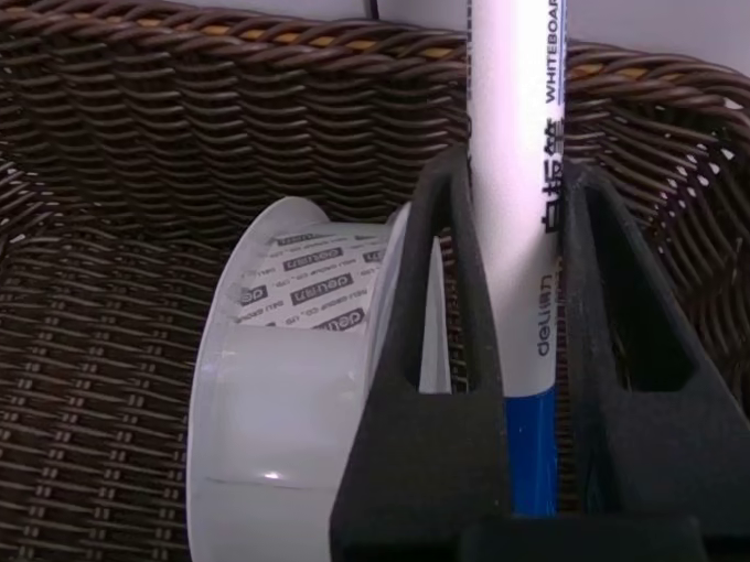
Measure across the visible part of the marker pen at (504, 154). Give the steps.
Real size ≈ 1.5 cm
Edge pixels: (469, 154), (563, 154)
Size in the image = 563 − 469 = 94 px
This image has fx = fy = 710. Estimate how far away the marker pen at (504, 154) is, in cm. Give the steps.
Depth = focal length × real size / size in the image = 710 × 1.5 / 94 = 11.3 cm
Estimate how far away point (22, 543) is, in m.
0.221
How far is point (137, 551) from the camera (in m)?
0.222
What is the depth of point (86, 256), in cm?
27.3
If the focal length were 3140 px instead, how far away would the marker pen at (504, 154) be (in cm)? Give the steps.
Depth = focal length × real size / size in the image = 3140 × 1.5 / 94 = 50.1 cm
